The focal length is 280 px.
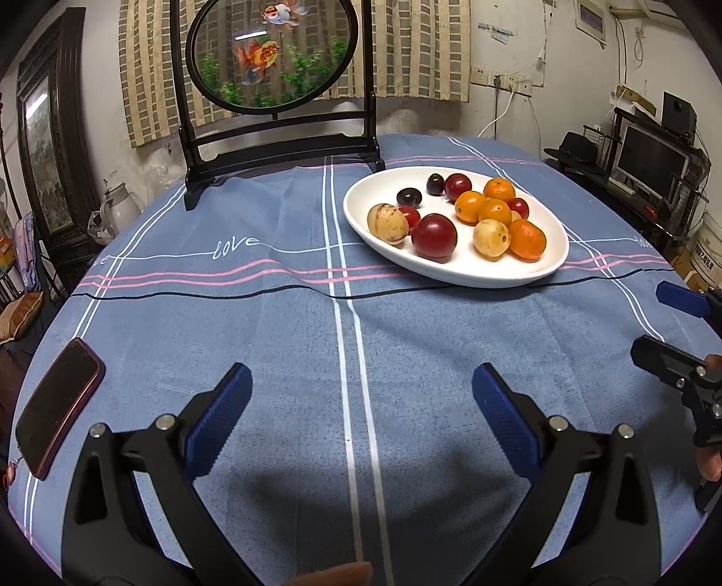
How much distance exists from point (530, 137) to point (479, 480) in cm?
145.8

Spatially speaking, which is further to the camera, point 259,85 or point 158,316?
point 259,85

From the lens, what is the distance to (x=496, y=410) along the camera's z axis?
8.5 centimetres

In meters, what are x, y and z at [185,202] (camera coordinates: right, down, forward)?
(-0.304, -0.145, 0.396)

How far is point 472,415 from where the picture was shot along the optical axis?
14.7 centimetres

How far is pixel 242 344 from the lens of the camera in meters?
0.19

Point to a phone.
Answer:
[59, 406]

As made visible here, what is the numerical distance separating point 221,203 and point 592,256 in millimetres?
526

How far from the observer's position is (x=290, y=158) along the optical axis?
0.46m

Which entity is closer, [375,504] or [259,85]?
[375,504]

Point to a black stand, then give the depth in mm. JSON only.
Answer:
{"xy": [275, 113], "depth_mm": 400}

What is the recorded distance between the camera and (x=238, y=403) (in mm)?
93

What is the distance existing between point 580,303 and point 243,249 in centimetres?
34.1

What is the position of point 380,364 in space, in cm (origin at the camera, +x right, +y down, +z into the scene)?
(1.3, 5.2, 17.9)

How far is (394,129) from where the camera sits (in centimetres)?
103.2

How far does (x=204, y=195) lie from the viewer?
0.42 meters

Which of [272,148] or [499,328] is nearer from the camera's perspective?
[499,328]

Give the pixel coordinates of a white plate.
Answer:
(456, 269)

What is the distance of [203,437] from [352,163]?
1.695ft

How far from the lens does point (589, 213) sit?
1.081 ft
